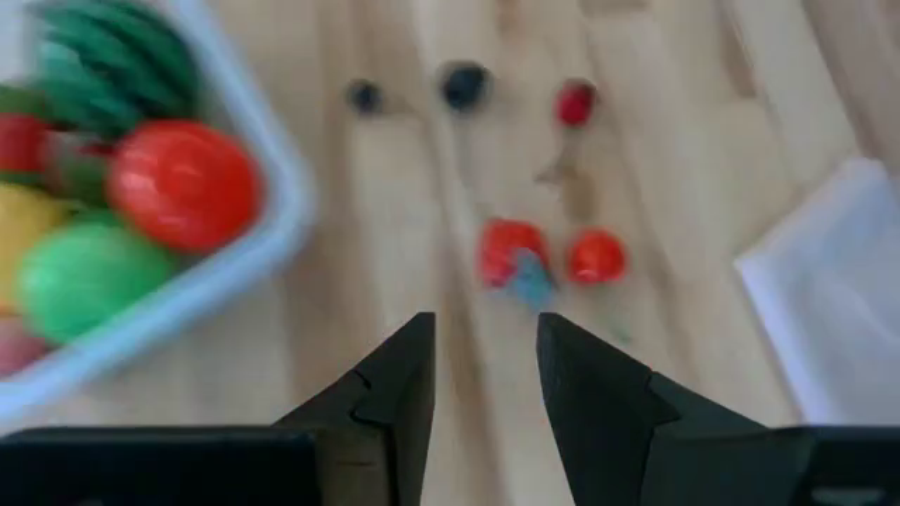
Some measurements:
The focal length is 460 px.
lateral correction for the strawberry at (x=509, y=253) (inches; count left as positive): -0.6
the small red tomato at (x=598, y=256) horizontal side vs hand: right
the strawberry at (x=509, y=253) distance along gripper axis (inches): 3.6
